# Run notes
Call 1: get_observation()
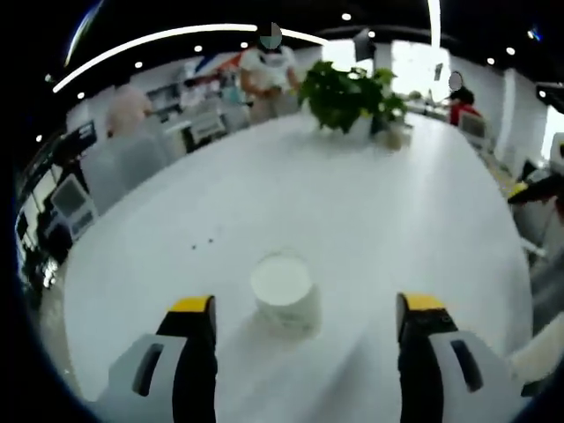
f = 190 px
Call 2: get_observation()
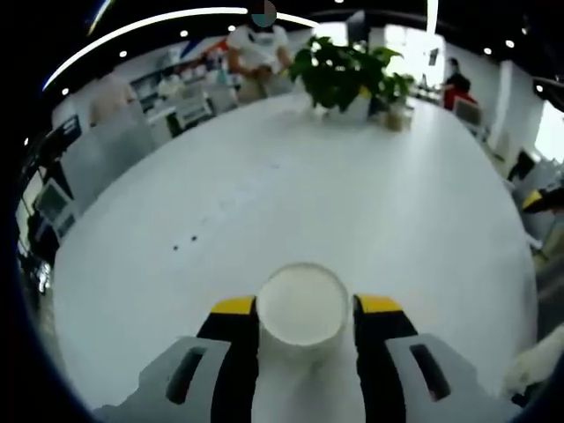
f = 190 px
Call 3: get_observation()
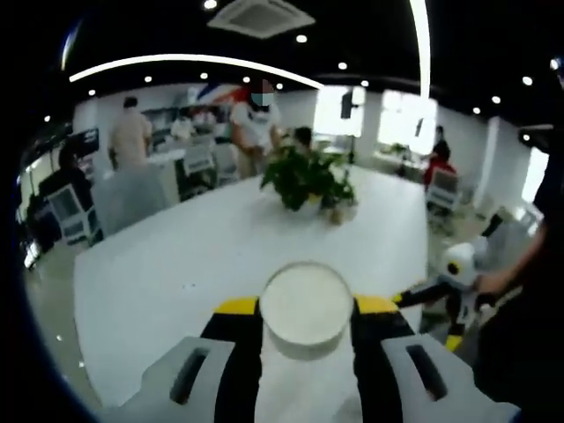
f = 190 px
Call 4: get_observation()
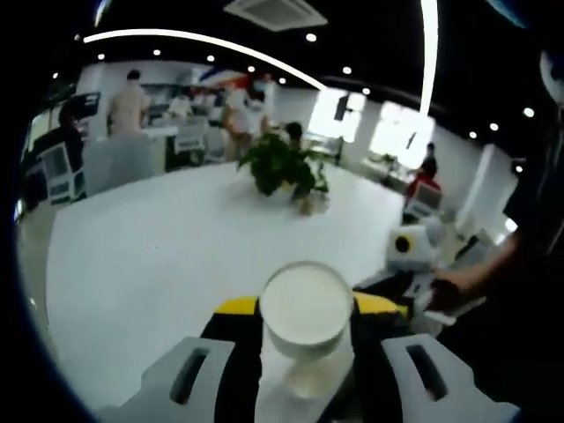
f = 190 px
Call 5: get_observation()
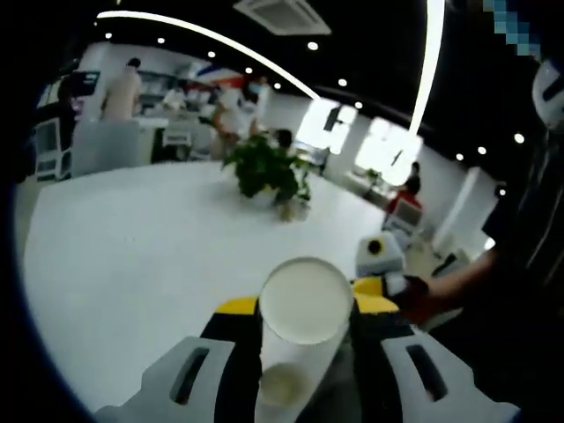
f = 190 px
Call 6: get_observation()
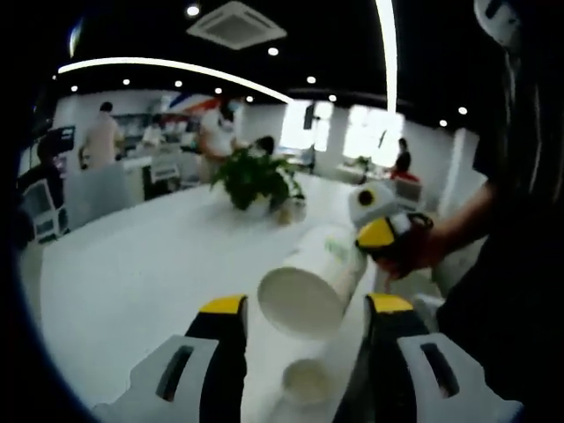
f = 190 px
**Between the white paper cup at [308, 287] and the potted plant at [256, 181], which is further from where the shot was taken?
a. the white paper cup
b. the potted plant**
b.

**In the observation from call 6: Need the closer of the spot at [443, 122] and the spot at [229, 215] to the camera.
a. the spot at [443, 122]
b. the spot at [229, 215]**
b.

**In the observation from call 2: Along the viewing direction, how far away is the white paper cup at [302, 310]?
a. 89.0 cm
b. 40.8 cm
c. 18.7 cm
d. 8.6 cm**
d.

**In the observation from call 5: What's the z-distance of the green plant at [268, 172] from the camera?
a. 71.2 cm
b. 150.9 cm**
a.

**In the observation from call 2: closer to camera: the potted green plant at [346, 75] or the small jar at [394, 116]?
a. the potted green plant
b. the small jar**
a.

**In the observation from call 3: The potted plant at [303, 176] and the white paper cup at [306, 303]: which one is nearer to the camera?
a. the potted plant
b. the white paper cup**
b.

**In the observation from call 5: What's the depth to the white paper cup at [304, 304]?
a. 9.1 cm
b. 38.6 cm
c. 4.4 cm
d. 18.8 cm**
a.

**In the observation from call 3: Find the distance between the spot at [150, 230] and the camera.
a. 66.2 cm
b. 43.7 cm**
a.

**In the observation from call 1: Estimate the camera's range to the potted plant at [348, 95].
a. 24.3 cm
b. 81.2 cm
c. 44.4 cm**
c.

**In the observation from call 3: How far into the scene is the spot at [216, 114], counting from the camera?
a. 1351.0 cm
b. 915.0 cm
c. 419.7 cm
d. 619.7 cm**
c.

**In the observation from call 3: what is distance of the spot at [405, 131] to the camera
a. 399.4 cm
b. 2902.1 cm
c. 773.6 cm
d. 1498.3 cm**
a.

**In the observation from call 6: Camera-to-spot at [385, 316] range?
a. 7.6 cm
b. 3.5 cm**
a.

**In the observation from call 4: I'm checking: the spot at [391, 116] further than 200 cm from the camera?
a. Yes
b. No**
a.

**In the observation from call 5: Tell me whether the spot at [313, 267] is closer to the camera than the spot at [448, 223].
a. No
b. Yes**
b.

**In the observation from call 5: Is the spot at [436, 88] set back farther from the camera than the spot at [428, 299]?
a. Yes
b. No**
a.

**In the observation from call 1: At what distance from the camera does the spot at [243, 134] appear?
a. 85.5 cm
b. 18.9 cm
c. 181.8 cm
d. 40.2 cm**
a.

